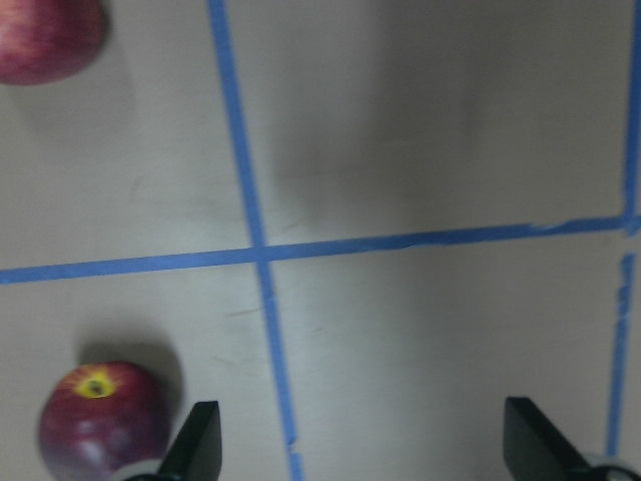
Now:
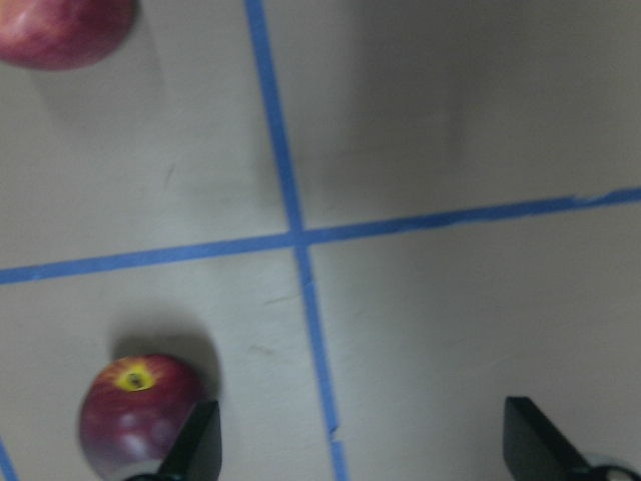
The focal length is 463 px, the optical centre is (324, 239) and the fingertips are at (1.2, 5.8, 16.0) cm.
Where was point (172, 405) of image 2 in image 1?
[131, 413]
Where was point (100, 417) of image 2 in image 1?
[60, 423]
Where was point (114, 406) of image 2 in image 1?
[74, 412]
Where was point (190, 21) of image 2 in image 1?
[158, 41]
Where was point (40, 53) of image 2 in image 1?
[13, 72]
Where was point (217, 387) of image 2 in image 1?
[179, 396]
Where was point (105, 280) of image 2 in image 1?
[72, 286]
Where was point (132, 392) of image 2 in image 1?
[92, 399]
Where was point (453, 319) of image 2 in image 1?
[411, 337]
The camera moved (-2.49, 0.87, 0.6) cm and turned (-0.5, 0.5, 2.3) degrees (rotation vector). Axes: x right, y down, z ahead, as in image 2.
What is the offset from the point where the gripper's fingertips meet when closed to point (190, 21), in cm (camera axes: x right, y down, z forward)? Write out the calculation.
Match in image 1: (158, 41)
Lens distortion: small
Without the rotation = (158, 41) rotated by (0.5, -0.5, -2.3) degrees = (145, 43)
Shift in x = 145 - 190 = -45 px
Pixels from centre = 145 - 324 = -179 px
Depth = (focal length · move right - pixels from centre · move ahead) / shift = (463 · (-2.49) - (-179) · 0.6) / (-45) = (-1152.87 - (-107.4)) / (-45) = -1045.47 / (-45) = 23.2 cm
Right of the camera = (x - centre x) · depth / focal length = (190 - 324) · 23.2 / 463 = -6.7 cm
Down from the camera = (y - centre y) · depth / focal length = (21 - 239) · 23.2 / 463 = -10.9 cm
From the fingertips = (right, down, depth) - fingertips = (-6.7, -10.9, 23.2) - (1.2, 5.8, 16.0) = (-7.9, -16.7, 7.2) cm
Between the fingers? no
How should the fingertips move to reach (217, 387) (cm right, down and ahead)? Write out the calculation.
Match in image 1: (179, 396)
Lens distortion: small
Without the rotation = (179, 396) rotated by (0.5, -0.5, -2.3) degrees = (181, 398)
Shift in x = 181 - 217 = -36 px
Pixels from centre = 181 - 324 = -143 px
Depth = (focal length · move right - pixels from centre · move ahead) / shift = (463 · (-2.49) - (-143) · 0.6) / (-36) = (-1152.87 - (-85.8)) / (-36) = -1067.07 / (-36) = 29.6 cm
Right of the camera = (x - centre x) · depth / focal length = (217 - 324) · 29.6 / 463 = -6.8 cm
Down from the camera = (y - centre y) · depth / focal length = (387 - 239) · 29.6 / 463 = 9.5 cm
From the fingertips = (right, down, depth) - fingertips = (-6.8, 9.5, 29.6) - (1.2, 5.8, 16.0) = (-8.0, 3.7, 13.6) cm
Between the fingers? no
